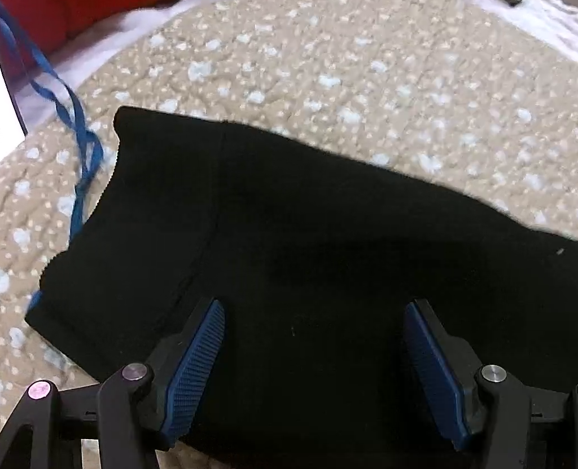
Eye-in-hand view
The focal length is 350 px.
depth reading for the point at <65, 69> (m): 0.236
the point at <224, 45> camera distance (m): 0.240
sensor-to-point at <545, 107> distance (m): 0.274
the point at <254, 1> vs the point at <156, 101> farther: point at <254, 1>
